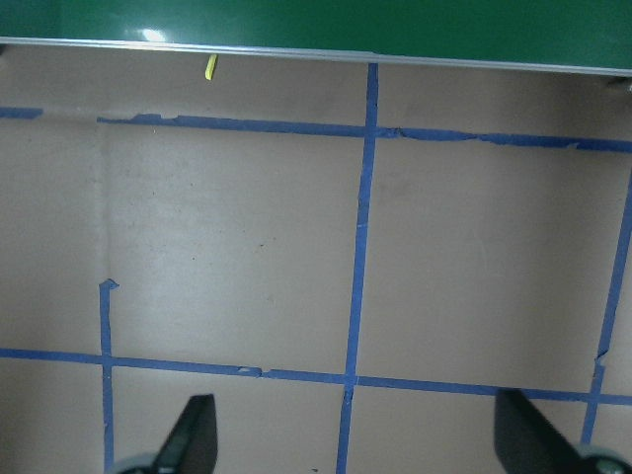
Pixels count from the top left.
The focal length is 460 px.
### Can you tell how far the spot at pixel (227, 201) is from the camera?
Its depth is about 426 millimetres.

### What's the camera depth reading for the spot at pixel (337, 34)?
That's 334 millimetres.

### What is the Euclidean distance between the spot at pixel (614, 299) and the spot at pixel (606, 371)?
roughly 72 millimetres

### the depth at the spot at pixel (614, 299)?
Looks like 426 millimetres.

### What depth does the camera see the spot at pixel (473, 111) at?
It's 401 millimetres away.

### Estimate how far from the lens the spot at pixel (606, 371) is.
The depth is 438 millimetres.

